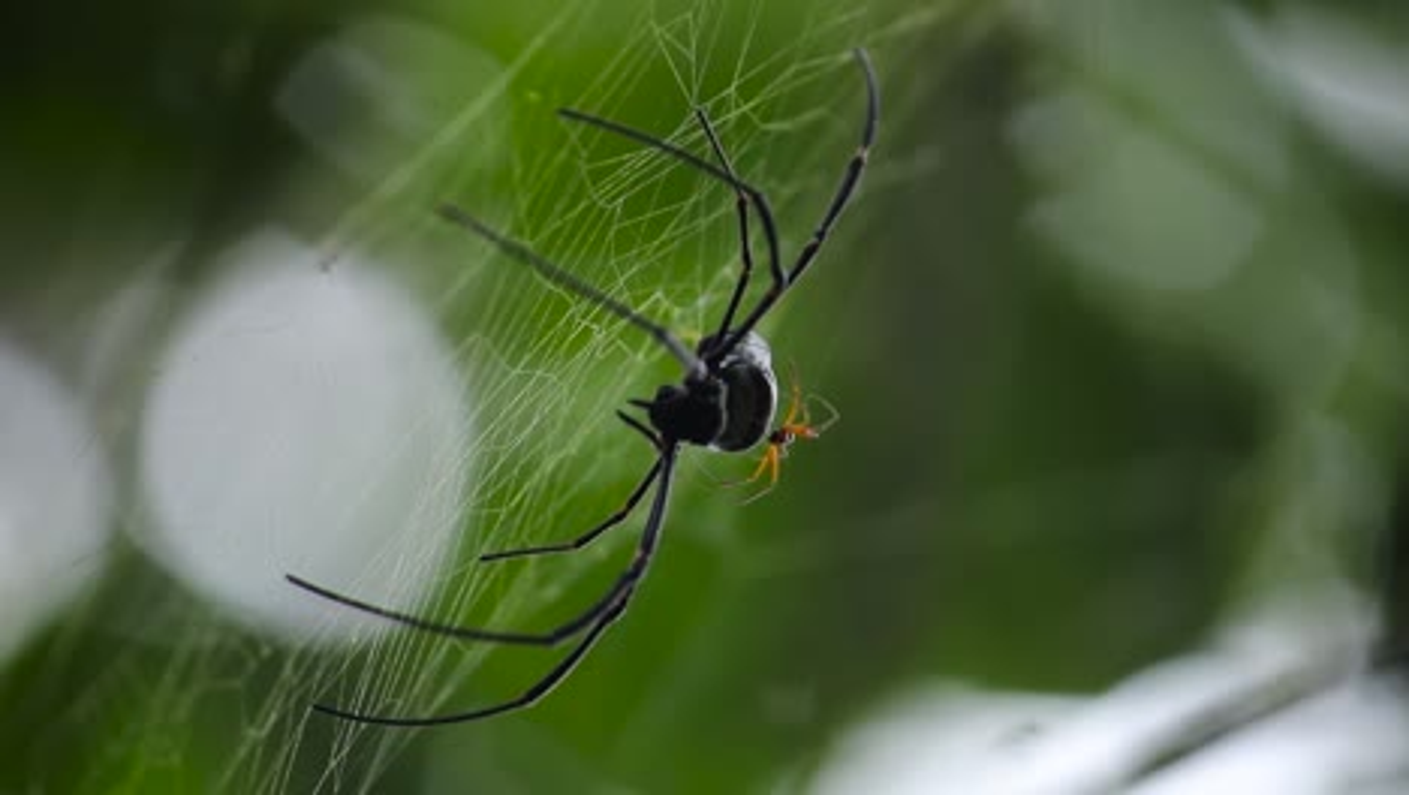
- viewer distance to the spider @ x=672, y=417: 37.2 cm.
- viewer distance to pixel x=416, y=269: 45.8 cm.
- viewer distance to pixel x=1314, y=272: 52.6 cm.
- viewer distance to pixel x=31, y=555: 43.6 cm.
- viewer distance to pixel x=1401, y=534: 52.2 cm.
- 3D dist the spider @ x=672, y=417 to pixel x=1401, y=534: 21.1 cm.
